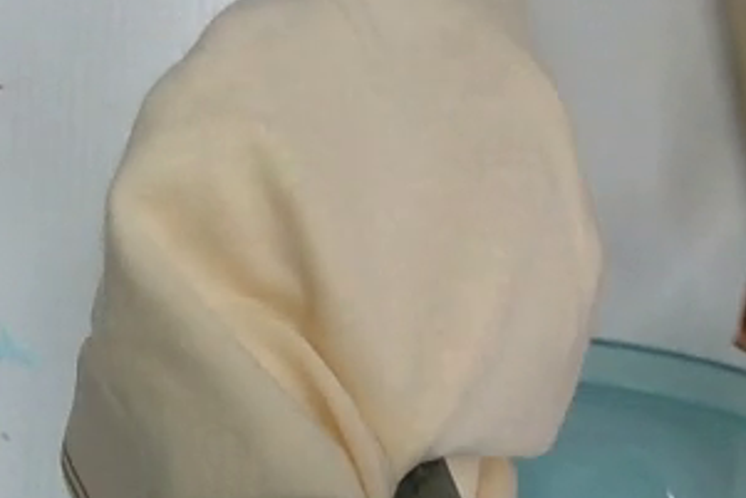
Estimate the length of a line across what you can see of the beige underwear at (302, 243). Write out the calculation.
Physical size: about 7.0 cm
Edges: (213, 21), (398, 481)
Size in pixels = sqrt((398 - 213)^2 + (481 - 21)^2) = 496 px
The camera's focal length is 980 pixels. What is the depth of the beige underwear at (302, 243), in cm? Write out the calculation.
Depth = focal length * physical size / size in pixels = 980 * 7.0 / 496 = 13.8 cm
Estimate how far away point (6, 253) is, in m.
0.332
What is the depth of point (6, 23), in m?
0.327
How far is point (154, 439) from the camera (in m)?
0.126
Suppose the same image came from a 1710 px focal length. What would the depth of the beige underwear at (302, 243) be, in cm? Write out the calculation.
Depth = focal length * physical size / size in pixels = 1710 * 7.0 / 496 = 24.1 cm
